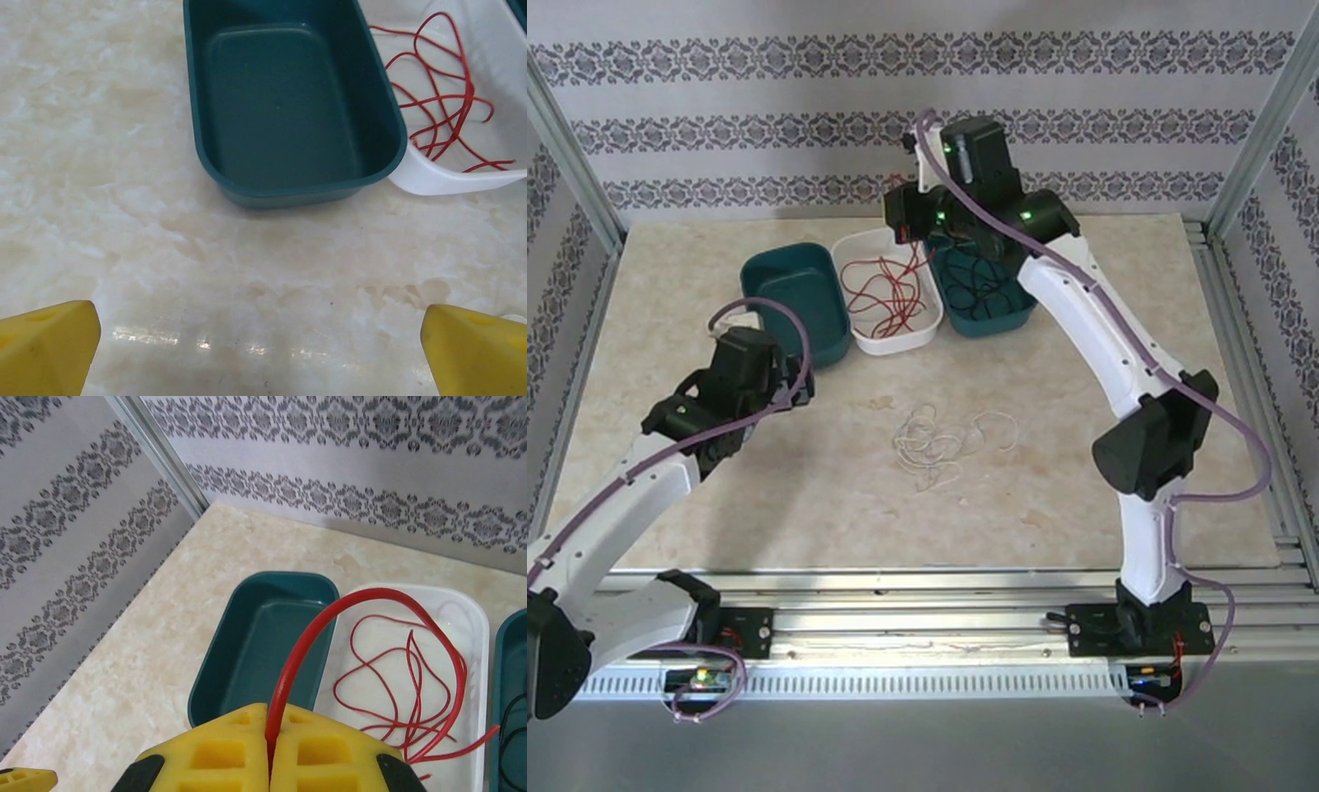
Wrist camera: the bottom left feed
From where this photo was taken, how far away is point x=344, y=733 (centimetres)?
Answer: 7.2 centimetres
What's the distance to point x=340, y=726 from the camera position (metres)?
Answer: 0.076 metres
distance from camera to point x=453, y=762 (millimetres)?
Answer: 333 millimetres
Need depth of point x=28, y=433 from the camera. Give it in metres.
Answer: 0.491 metres
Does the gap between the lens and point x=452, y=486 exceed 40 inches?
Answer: No
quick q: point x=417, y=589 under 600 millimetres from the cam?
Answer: Yes
